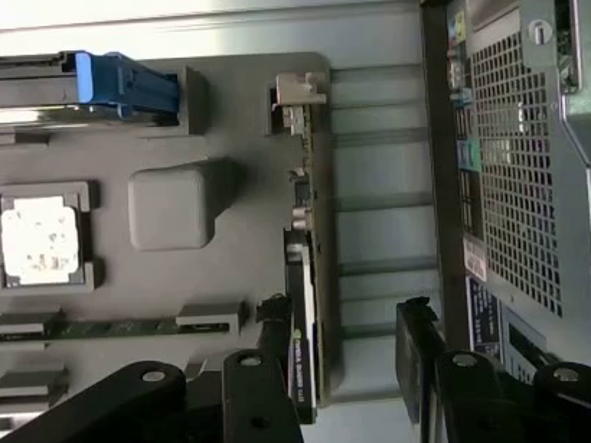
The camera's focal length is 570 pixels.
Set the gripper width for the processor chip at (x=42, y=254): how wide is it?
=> It measures about 4.4 cm.
